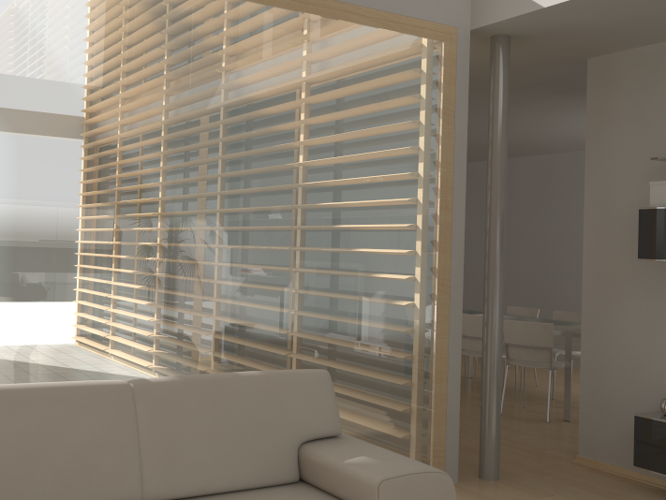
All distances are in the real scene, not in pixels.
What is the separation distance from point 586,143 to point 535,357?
7.07 feet

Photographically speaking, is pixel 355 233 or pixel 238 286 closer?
pixel 238 286

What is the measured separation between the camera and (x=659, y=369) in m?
5.13

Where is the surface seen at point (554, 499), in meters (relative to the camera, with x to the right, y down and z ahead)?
(1.23, 1.39, 4.73)

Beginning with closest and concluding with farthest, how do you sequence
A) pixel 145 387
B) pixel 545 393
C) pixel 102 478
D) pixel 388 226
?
pixel 102 478, pixel 145 387, pixel 388 226, pixel 545 393

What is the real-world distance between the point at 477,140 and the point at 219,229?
20.6 ft

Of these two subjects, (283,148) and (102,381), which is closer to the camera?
(102,381)

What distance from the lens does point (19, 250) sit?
358 cm

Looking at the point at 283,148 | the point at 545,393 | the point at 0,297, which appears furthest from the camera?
the point at 545,393

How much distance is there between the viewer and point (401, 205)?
472 centimetres

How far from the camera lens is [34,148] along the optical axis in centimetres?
360

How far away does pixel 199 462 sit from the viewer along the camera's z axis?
10.0 feet

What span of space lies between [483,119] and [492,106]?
3.24 meters

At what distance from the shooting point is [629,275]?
533 centimetres

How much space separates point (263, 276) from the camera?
4.24m

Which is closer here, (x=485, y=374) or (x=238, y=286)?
(x=238, y=286)

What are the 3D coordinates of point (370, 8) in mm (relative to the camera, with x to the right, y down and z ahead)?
(208, -1339, 4581)

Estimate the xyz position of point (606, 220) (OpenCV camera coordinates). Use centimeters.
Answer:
(178, -19, 548)

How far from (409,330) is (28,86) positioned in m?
2.44

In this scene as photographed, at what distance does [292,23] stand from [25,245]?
1780 mm

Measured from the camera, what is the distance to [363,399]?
4605mm

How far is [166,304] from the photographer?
3.95 m

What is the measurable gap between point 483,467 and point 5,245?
308cm
